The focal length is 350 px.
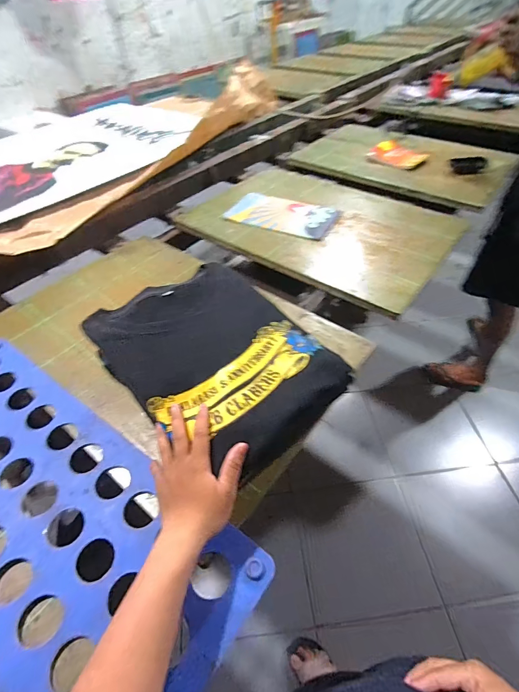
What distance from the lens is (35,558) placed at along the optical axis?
37.1 cm

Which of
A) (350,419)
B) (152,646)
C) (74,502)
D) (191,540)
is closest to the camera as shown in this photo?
(152,646)

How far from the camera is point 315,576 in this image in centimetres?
131.2

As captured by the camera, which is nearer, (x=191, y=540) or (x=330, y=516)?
(x=191, y=540)

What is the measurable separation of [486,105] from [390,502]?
5.054 feet

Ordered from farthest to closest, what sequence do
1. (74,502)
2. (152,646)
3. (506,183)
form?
(506,183), (74,502), (152,646)

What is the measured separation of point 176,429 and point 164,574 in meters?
0.141

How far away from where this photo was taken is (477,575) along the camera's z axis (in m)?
1.106

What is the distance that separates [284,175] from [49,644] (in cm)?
103.0

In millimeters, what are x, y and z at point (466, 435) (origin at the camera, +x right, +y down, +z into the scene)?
(873, 376, 1477)

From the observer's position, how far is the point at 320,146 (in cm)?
120.5

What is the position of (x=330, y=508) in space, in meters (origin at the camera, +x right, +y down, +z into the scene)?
(0.272, 0.625, 1.350)

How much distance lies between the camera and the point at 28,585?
0.358 m

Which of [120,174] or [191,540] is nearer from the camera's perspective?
[191,540]

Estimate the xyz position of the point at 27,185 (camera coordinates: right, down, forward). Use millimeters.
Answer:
(-666, -460, 1004)

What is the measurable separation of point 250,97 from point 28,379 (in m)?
1.194

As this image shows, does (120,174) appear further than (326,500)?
No

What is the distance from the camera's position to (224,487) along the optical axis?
0.357 metres

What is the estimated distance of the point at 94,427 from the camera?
18.82 inches

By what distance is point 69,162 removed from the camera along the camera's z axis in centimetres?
110.3

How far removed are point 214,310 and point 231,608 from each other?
13.87 inches

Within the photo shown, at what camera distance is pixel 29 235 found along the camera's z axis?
2.419 ft

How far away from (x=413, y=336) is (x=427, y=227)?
1.038 m
